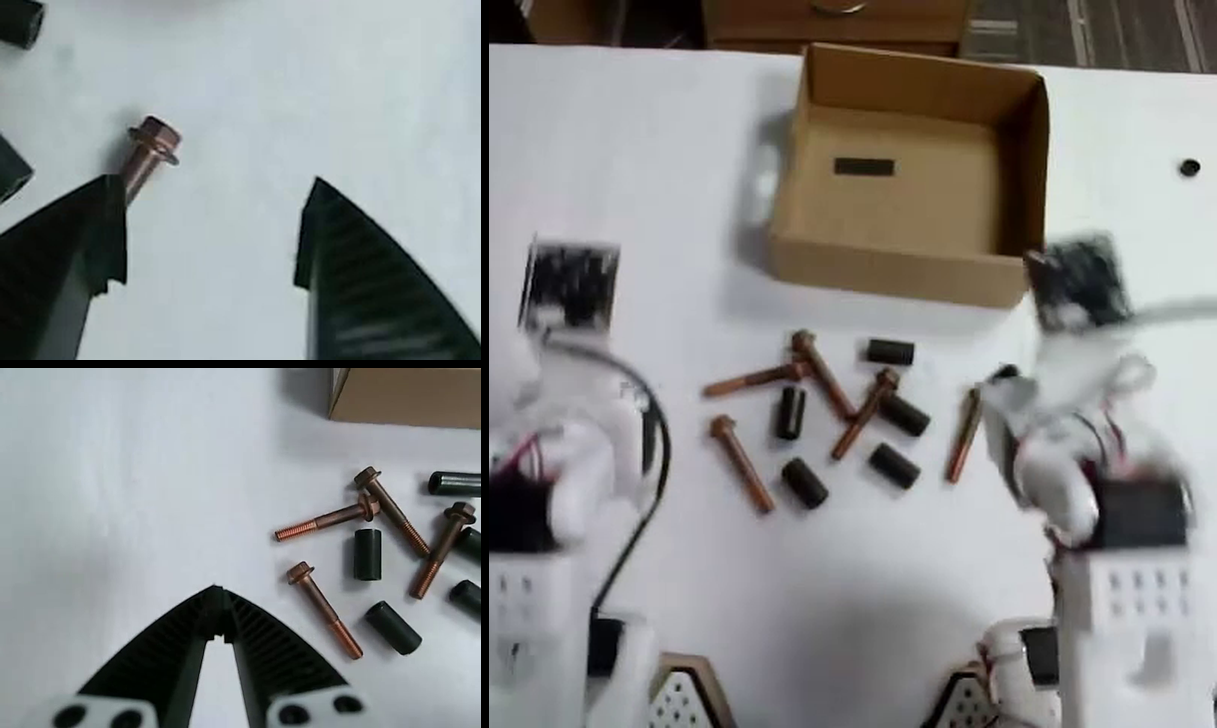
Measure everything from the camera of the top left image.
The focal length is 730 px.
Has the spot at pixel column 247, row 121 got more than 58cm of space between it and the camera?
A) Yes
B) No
B) No
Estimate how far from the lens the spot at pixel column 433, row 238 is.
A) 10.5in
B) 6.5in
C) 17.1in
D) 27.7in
A) 10.5in
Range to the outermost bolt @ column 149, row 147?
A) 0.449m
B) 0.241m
B) 0.241m
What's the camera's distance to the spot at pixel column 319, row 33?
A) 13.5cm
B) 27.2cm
B) 27.2cm
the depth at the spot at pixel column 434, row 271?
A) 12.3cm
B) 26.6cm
B) 26.6cm
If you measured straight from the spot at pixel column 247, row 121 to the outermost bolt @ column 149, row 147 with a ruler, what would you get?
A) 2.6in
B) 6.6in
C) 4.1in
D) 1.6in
D) 1.6in
